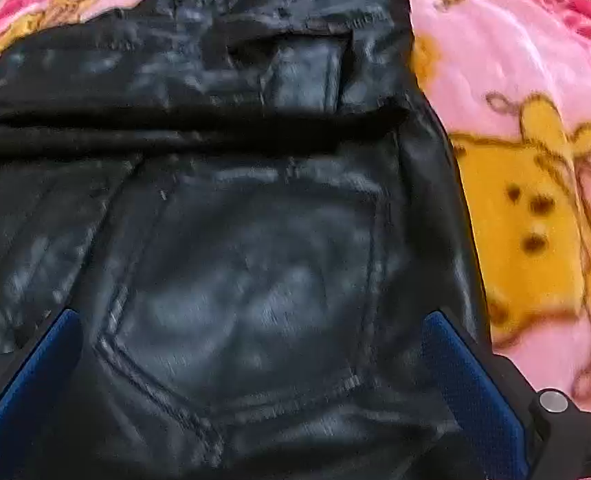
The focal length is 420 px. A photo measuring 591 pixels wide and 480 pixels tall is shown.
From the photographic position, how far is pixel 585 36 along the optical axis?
13.23 inches

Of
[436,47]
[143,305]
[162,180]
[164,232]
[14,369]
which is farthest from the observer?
[436,47]

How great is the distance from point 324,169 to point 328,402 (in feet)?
0.461

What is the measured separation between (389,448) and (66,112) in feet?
0.995

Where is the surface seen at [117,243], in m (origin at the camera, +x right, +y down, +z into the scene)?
(-0.100, 0.003, 0.222)

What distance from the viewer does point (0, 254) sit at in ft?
0.716

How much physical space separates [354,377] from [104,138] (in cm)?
23.3

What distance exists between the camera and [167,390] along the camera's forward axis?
0.553ft

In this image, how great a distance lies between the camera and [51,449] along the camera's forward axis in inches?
6.01

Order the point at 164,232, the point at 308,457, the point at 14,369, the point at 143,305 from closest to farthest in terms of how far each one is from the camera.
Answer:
1. the point at 14,369
2. the point at 308,457
3. the point at 143,305
4. the point at 164,232

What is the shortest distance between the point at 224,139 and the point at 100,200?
90 millimetres

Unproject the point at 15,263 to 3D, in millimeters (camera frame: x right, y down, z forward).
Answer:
(-167, 18, 213)

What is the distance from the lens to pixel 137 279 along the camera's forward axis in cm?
20.6

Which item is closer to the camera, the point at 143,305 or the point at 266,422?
the point at 266,422

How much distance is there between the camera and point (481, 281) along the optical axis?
0.178m

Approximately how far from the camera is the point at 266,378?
0.557 feet

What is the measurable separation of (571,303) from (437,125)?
130 mm

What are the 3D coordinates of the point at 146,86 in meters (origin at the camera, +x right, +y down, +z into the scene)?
(-0.107, -0.110, 0.276)

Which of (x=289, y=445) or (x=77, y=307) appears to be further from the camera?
(x=77, y=307)

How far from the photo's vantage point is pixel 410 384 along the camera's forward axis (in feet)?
0.519

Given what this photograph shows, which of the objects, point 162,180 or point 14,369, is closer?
point 14,369

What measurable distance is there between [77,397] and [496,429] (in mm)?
172

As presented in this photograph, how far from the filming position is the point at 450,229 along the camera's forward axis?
0.195 m
